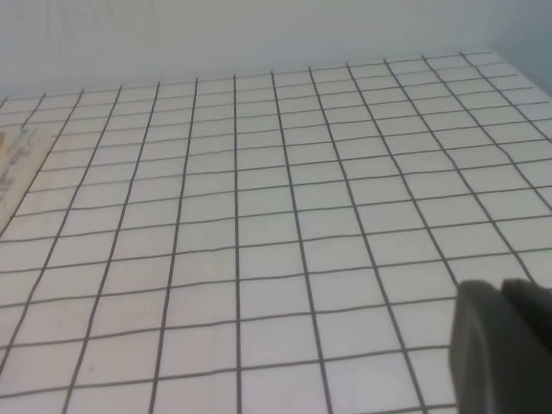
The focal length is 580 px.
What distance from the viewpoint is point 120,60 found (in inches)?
28.82

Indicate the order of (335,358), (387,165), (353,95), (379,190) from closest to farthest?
1. (335,358)
2. (379,190)
3. (387,165)
4. (353,95)

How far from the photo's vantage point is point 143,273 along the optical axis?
41.5cm

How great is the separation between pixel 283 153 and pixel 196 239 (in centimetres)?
14.9

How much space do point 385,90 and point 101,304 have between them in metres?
0.409

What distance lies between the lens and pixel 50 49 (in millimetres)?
719

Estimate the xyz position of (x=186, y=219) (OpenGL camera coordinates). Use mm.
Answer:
(-72, -10, -470)

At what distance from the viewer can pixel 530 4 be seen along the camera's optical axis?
28.42 inches

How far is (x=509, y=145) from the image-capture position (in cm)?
52.7

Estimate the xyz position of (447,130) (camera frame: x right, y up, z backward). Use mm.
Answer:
(166, 74, -563)

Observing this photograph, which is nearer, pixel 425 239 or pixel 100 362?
pixel 100 362

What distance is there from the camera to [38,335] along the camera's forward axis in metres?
0.371

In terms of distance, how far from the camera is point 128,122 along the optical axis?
0.645 meters

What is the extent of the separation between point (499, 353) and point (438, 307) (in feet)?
0.937

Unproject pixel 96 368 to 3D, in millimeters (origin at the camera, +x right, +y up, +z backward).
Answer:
(-106, -96, -344)

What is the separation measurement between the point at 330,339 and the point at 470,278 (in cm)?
10.6

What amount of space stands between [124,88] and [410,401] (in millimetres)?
563

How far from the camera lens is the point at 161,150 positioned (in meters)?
0.579

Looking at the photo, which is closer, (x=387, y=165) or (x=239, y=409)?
(x=239, y=409)

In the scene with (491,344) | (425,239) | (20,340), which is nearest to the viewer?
(491,344)

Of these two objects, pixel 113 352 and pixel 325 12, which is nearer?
pixel 113 352

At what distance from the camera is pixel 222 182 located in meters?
0.516

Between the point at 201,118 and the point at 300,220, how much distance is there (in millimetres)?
236
